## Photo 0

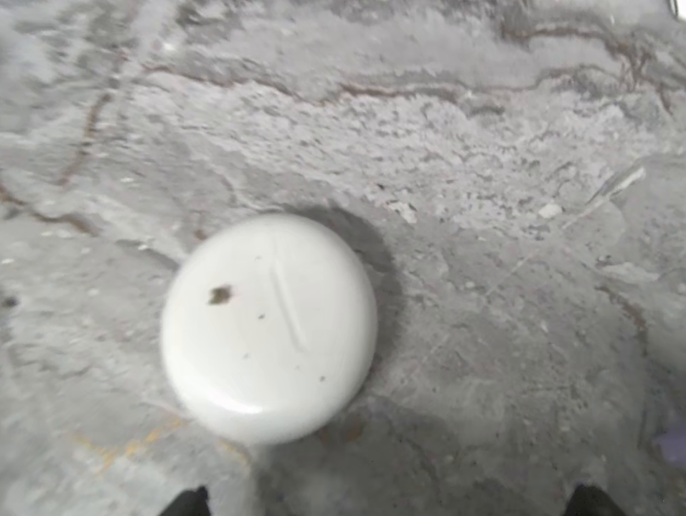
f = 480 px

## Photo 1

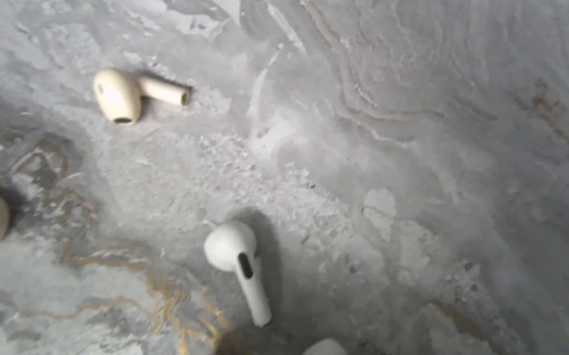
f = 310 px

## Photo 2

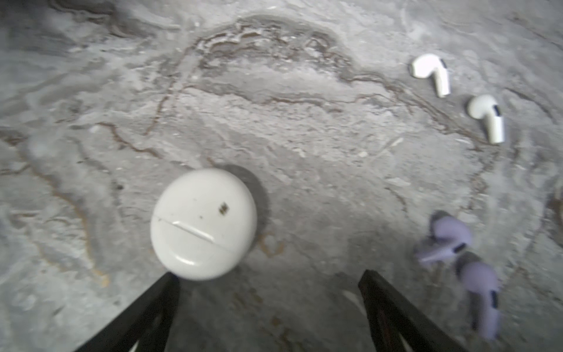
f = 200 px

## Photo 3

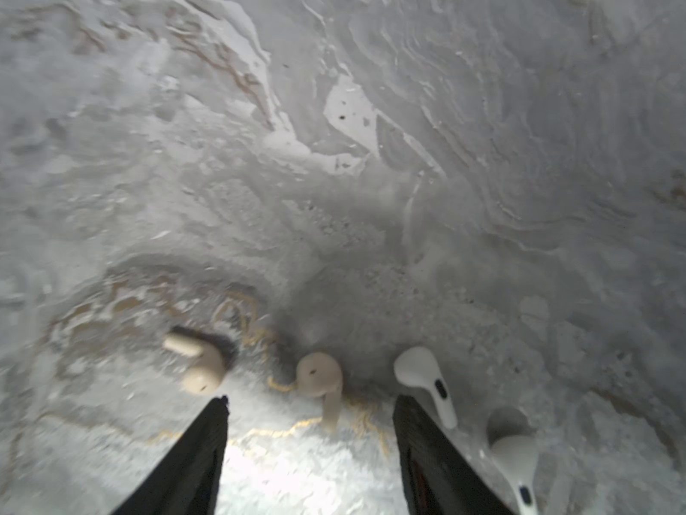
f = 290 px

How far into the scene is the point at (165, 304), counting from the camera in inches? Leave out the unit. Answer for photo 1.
4.0
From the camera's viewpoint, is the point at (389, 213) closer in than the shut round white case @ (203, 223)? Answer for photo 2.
No
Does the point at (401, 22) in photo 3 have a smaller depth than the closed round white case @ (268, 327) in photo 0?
No
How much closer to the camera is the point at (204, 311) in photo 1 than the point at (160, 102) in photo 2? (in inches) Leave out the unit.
1.1
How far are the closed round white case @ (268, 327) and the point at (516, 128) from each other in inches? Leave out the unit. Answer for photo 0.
3.5
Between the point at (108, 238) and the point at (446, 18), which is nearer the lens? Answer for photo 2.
point at (108, 238)
